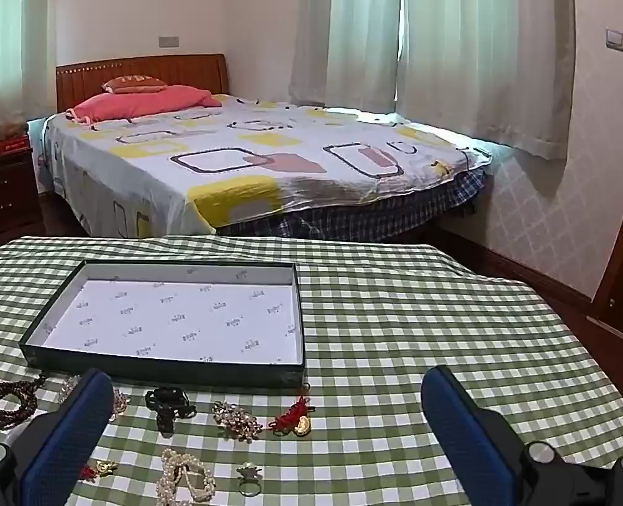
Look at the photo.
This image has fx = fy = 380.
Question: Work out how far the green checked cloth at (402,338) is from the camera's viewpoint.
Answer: 1.5 feet.

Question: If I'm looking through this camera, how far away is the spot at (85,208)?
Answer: 4.4 feet.

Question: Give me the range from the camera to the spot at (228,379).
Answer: 1.2 feet.

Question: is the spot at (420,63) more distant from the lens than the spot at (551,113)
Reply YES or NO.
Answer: YES.

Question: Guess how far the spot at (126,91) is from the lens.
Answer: 6.6 feet.

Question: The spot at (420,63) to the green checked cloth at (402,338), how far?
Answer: 5.3 feet.

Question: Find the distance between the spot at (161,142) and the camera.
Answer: 3.8 feet.

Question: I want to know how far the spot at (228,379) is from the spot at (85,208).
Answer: 4.3 feet.

